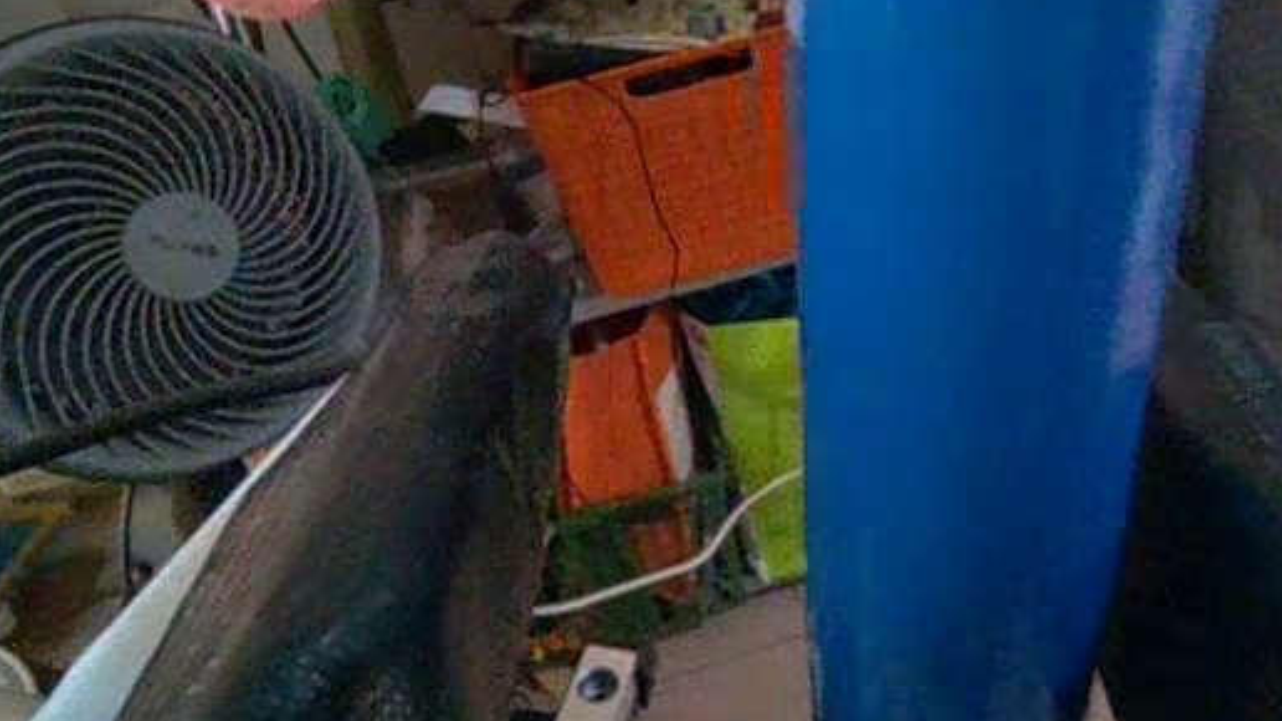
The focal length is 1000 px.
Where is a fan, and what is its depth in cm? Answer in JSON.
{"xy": [157, 249], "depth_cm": 62.6}
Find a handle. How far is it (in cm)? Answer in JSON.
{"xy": [1002, 272], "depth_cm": 5.4}
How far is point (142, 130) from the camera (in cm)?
62.1
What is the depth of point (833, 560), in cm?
6.4
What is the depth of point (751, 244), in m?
0.888
